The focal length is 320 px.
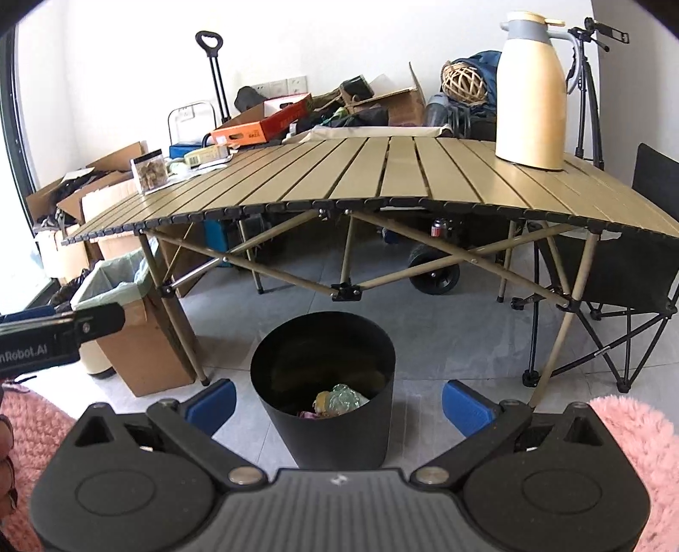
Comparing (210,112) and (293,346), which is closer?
(293,346)

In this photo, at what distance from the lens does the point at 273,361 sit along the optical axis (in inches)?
20.39

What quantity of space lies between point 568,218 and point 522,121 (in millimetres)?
269

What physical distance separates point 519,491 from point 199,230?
4.350 feet

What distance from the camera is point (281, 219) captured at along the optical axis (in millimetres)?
1033

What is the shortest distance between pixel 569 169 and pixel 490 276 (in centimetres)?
61.5

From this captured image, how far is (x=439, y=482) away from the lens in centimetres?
5.1

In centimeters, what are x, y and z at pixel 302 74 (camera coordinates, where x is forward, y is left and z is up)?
(121.5, 16.4, 91.4)

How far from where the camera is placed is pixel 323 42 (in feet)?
3.670

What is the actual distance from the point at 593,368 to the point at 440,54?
51.05 inches

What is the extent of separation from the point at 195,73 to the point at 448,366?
5.495 feet

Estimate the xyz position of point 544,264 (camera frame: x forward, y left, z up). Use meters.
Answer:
(1.110, -0.838, 0.065)

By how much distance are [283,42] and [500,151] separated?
116.4 centimetres

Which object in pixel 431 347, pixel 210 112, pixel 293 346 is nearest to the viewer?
pixel 293 346

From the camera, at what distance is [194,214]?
1.308ft

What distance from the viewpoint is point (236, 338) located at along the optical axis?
0.926m

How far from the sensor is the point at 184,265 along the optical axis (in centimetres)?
116.1

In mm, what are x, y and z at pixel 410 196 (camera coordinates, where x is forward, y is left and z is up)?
(339, -78, 89)

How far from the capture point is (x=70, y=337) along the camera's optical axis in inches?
4.77

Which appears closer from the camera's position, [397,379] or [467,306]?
[397,379]

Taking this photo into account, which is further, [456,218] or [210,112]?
[210,112]

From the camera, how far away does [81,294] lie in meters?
0.606

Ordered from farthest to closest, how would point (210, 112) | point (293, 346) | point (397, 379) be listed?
point (210, 112)
point (397, 379)
point (293, 346)
